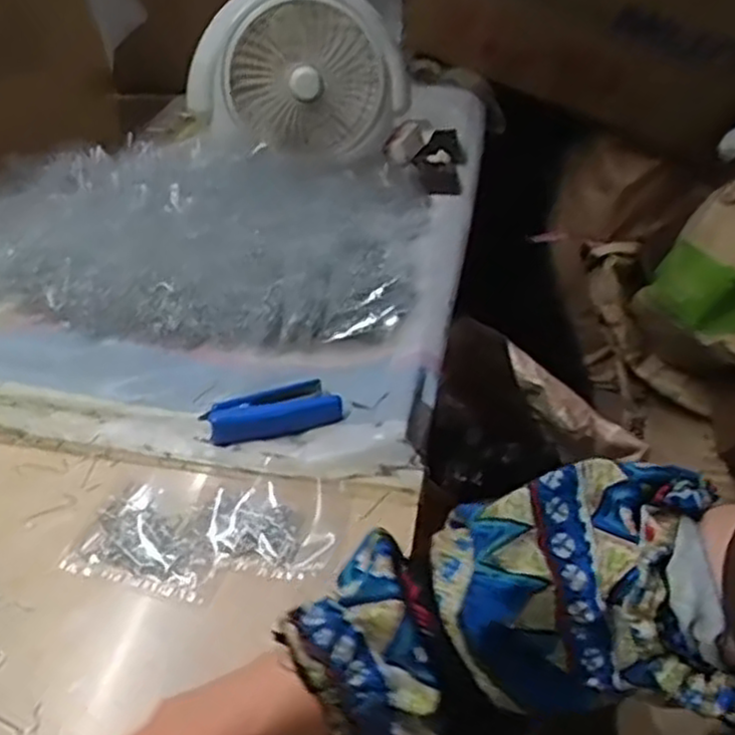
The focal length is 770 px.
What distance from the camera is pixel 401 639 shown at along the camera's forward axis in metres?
0.337

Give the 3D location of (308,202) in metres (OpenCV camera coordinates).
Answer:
(-0.058, -0.163, 0.756)

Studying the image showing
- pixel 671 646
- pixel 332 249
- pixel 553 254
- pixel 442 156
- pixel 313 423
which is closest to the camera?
pixel 671 646

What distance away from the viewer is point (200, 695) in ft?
1.166

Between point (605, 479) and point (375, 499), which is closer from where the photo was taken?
point (605, 479)

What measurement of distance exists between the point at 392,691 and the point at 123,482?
0.264m

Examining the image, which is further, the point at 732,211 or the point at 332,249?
the point at 732,211

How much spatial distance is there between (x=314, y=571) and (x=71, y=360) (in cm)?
29.6

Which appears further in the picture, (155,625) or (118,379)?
(118,379)

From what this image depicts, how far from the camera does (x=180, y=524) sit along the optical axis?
0.495 meters

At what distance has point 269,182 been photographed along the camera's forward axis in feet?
2.573

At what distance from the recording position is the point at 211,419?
554 mm

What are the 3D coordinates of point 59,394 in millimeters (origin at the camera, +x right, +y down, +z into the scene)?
(-241, 21, 598)

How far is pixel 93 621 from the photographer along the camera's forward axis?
1.443 feet

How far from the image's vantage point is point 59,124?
2.853 ft

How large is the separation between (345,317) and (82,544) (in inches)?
11.37

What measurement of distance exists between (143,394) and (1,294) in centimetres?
18.1

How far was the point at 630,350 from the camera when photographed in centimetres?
122.2

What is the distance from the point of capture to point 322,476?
544 mm

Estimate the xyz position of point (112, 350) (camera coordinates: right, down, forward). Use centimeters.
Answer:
(-21.7, -1.4, 65.2)

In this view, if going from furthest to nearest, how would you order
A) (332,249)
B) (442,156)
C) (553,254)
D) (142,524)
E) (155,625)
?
(553,254) → (442,156) → (332,249) → (142,524) → (155,625)

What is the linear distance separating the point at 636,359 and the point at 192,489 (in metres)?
0.905

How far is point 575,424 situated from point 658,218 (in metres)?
0.726
